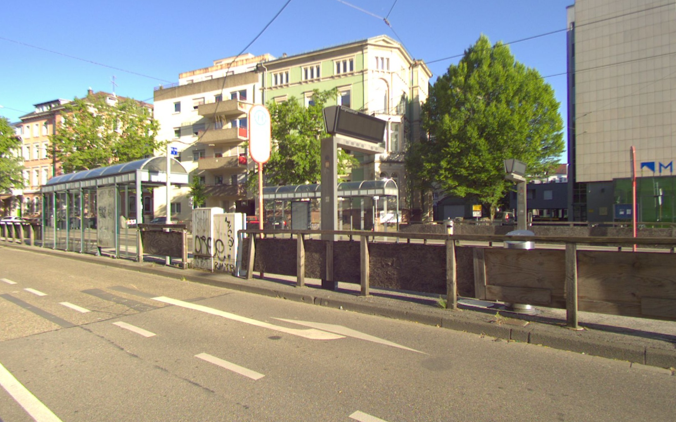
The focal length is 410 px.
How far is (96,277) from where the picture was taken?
31.5 ft

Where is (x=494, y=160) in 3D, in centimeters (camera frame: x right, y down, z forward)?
(1169, -370, 3191)

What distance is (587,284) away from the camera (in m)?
4.85

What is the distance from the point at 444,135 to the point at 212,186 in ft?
79.6

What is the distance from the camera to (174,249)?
996 centimetres

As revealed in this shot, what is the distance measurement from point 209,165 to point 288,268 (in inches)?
1420

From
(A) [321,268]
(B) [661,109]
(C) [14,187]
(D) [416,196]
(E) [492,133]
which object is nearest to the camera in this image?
(A) [321,268]

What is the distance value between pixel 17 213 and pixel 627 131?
247 ft

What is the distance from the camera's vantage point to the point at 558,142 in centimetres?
3236

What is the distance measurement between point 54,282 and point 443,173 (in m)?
25.8

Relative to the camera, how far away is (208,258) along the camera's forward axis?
364 inches

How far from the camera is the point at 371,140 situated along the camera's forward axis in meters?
8.33

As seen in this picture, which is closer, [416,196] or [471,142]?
[471,142]

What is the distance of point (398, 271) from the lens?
20.7 feet

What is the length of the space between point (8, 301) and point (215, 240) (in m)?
3.88

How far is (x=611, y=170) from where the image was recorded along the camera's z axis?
1335 inches

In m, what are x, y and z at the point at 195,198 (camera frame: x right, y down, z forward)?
(-13.49, -1.18, 37.99)

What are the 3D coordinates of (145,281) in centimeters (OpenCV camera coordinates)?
(-425, 150, 882)

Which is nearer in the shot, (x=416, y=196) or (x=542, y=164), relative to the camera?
(x=542, y=164)

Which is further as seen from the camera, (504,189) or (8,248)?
(504,189)

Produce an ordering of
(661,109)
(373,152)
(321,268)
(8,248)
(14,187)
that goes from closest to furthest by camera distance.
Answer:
1. (321,268)
2. (373,152)
3. (8,248)
4. (661,109)
5. (14,187)

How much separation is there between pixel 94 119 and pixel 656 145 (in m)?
52.8

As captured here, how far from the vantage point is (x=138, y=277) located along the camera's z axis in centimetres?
938
